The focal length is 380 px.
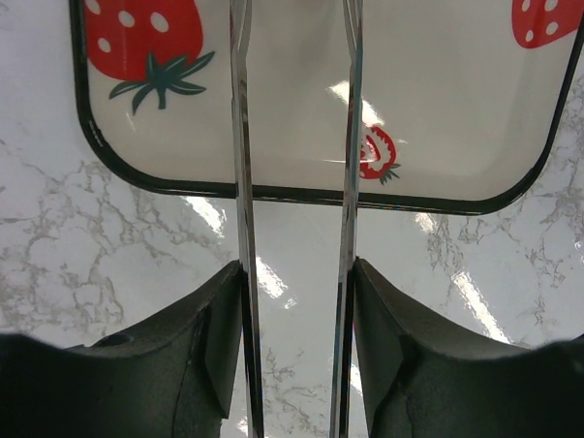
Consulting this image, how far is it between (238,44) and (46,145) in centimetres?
12.0

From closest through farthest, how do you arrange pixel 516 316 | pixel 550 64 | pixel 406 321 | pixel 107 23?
1. pixel 406 321
2. pixel 107 23
3. pixel 550 64
4. pixel 516 316

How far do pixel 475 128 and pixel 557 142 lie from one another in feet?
0.202

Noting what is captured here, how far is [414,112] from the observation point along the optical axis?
222 millimetres

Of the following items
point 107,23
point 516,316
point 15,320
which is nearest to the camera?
point 107,23

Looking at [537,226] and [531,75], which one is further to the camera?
[537,226]

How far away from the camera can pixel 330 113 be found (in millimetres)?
218

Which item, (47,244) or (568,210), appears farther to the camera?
(568,210)

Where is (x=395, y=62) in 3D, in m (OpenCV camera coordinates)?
(0.058, -0.088, 0.212)

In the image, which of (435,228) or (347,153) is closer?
(347,153)

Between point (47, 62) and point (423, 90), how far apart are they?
20.5 cm

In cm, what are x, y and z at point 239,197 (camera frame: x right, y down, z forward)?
(-3.0, -1.3, 22.2)

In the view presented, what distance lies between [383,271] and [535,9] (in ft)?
0.585

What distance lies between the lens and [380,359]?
9.5 cm

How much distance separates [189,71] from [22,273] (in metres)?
0.160

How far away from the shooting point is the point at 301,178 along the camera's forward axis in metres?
0.226

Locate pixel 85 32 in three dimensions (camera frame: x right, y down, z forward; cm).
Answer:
(-9.9, -8.9, 18.3)

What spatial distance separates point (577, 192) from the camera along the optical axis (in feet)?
0.828

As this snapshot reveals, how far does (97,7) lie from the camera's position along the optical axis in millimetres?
183

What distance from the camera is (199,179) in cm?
21.8

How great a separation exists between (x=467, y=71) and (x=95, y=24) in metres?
0.200

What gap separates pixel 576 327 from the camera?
0.290 m

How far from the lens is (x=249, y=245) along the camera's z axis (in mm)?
238
